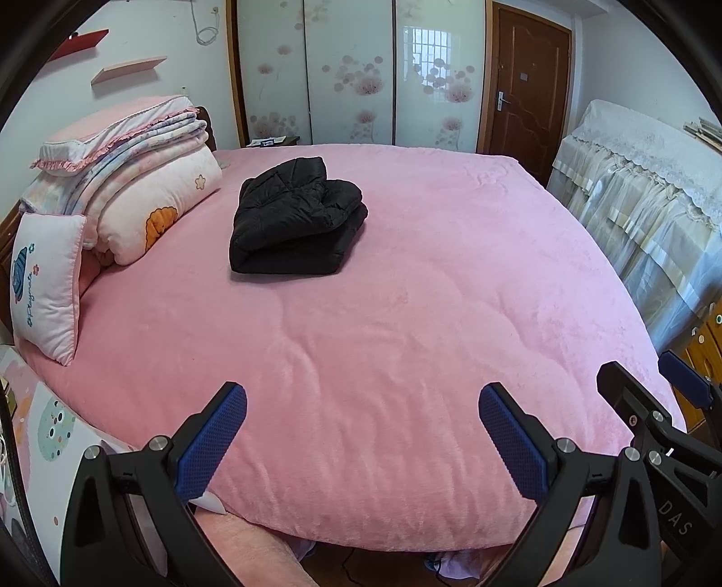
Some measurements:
Operator: How much distance lies between the surface at column 585, row 238 and the surface at column 462, row 357, point to point?
Robot: about 70.6 centimeters
Operator: whether the surface at column 462, row 357 is farther from the viewer than the surface at column 585, row 238
Robot: no
Operator: Work out whether the surface at column 469, row 337 or the surface at column 226, row 490 is the more distant one.
Robot: the surface at column 469, row 337
Operator: Out of the surface at column 463, row 416 and the surface at column 372, row 122, which is closer in?
Robot: the surface at column 463, row 416
Operator: Give me the direct distance from the surface at column 463, row 416 to the surface at column 226, row 490.
Robot: about 34.0 centimeters
Operator: the depth at the surface at column 153, row 177?
Robot: about 63.6 centimeters
